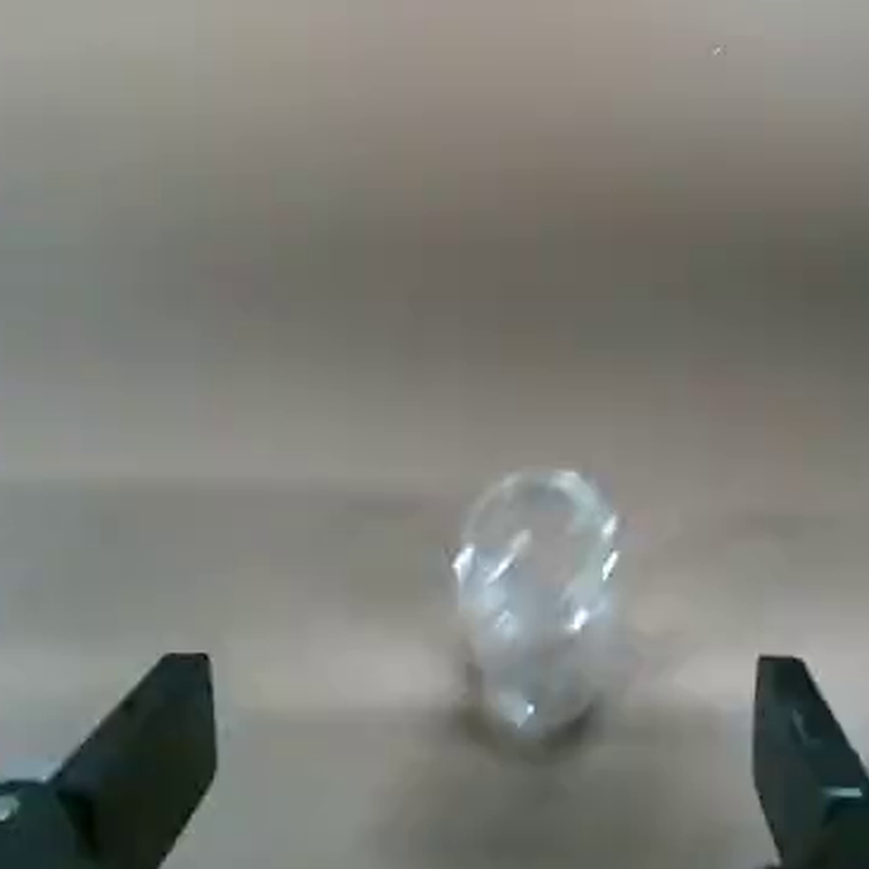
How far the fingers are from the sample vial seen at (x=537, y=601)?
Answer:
4.9 centimeters
